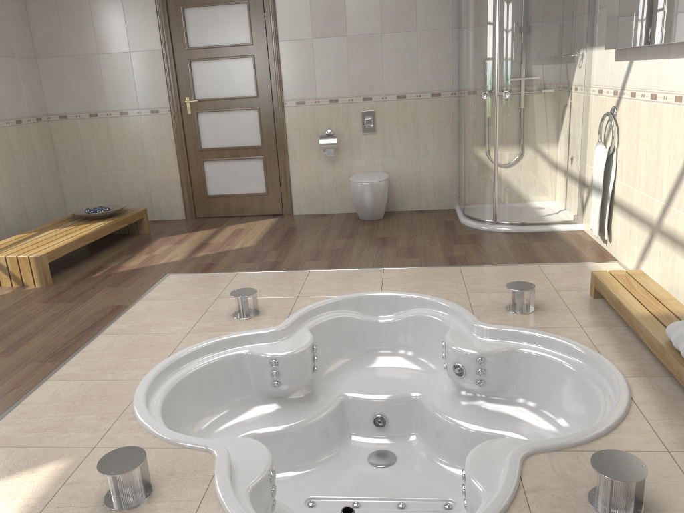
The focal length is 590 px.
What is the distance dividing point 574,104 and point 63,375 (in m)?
3.76

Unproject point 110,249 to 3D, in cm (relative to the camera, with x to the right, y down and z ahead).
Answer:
(-190, -6, 487)

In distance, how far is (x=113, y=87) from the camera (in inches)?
216

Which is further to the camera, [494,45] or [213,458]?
[494,45]

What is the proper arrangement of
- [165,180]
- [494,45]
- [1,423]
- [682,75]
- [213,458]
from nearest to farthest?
[213,458], [1,423], [682,75], [494,45], [165,180]

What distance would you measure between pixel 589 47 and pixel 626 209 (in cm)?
131

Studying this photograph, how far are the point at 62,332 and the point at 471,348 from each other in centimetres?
219

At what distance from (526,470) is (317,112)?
4082mm

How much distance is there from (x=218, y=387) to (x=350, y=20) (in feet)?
11.5

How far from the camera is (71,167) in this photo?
227 inches

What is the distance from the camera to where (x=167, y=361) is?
2.77 meters

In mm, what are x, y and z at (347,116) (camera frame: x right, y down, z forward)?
(45, -1264, 5352)

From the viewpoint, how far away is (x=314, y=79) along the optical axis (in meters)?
5.29

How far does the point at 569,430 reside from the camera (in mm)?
2673

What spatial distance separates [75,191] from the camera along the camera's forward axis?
5825 mm

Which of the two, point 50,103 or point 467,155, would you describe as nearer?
point 467,155

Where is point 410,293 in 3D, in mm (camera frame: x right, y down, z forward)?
(396, 214, 3426)

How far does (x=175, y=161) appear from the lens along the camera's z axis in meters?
5.64

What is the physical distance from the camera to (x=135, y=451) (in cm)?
191

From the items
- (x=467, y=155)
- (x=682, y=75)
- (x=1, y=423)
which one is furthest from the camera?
(x=467, y=155)

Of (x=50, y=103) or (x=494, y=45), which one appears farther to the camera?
(x=50, y=103)

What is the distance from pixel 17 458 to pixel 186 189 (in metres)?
3.83

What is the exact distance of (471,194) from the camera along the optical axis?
4.83 meters
